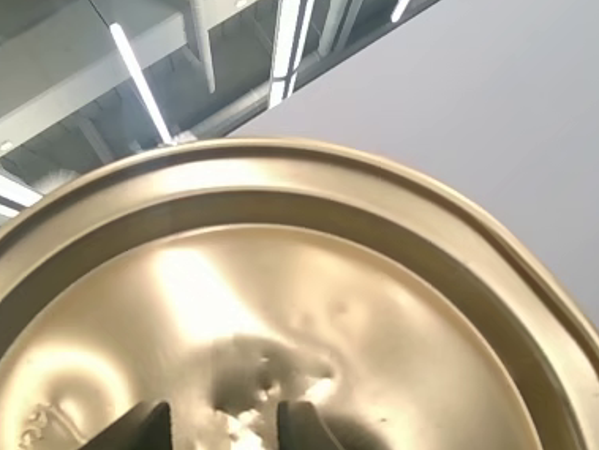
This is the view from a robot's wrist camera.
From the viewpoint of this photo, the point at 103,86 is 8.7 feet away.
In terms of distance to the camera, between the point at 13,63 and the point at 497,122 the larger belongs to the point at 13,63.
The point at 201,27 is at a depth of 8.9 feet.
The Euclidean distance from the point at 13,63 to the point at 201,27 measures 2.7 feet.
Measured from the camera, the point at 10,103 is 7.9 feet away.
